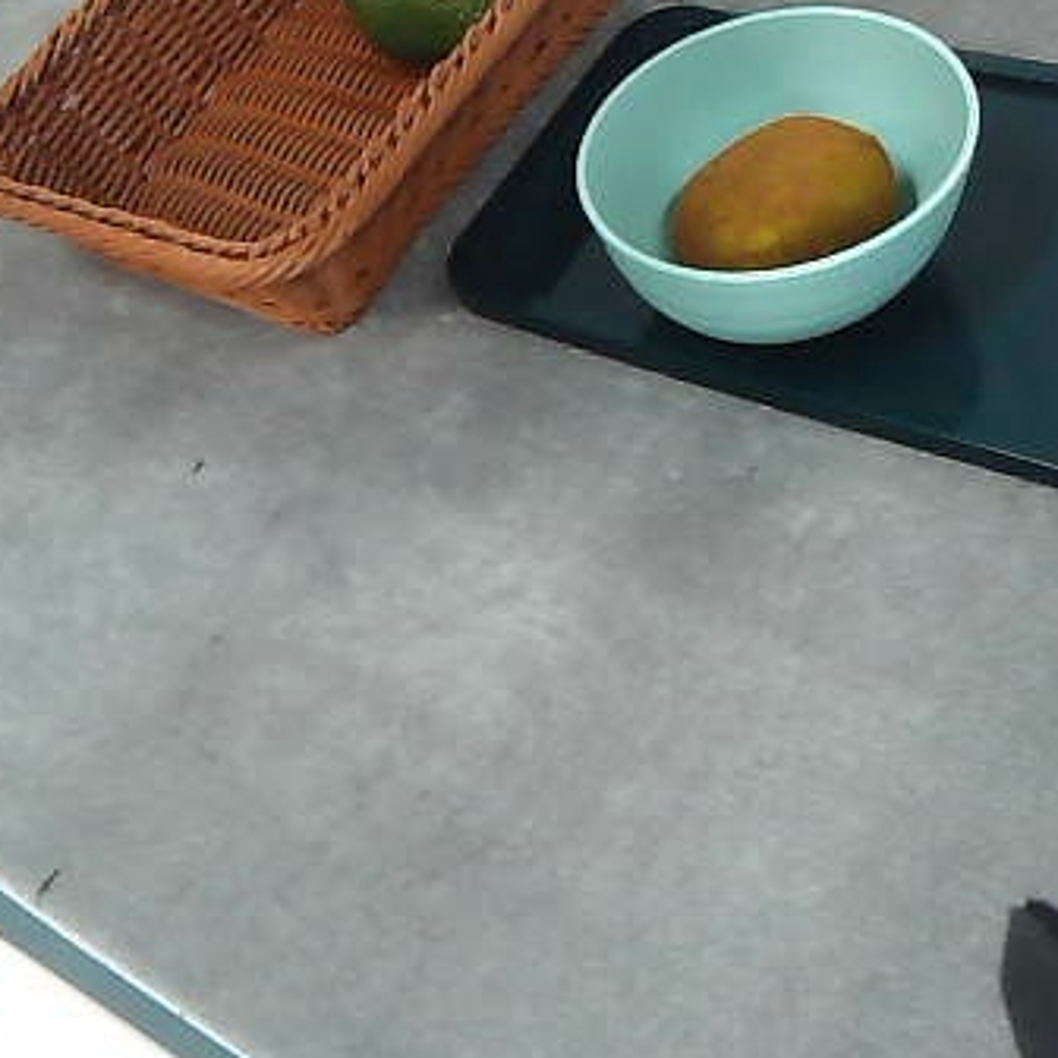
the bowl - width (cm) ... 12
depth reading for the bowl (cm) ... 45
